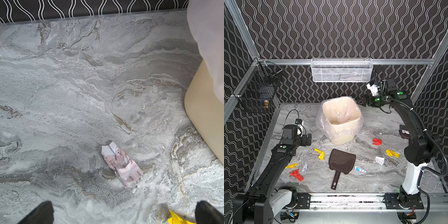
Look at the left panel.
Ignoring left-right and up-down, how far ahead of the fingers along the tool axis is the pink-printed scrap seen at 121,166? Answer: approximately 124mm
